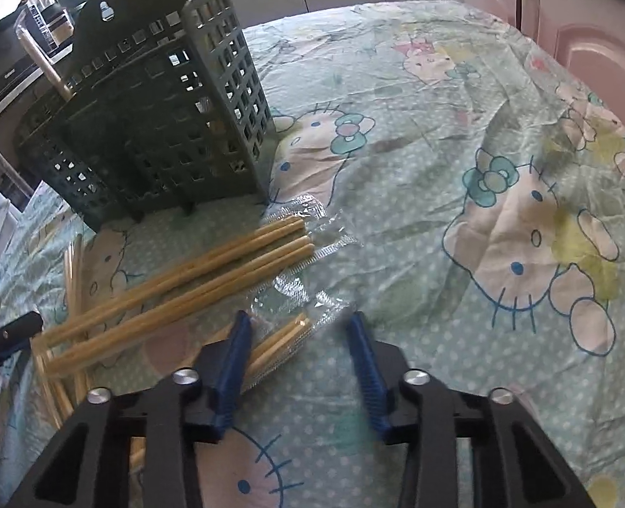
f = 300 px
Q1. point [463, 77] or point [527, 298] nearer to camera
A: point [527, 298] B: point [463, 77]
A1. A

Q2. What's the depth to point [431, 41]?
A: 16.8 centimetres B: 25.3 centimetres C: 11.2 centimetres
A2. B

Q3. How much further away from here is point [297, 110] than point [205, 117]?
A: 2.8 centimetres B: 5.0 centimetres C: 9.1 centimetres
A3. C

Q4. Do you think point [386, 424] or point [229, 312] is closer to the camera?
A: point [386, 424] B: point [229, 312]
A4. A

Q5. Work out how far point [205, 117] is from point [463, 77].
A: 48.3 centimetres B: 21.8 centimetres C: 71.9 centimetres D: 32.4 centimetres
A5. B

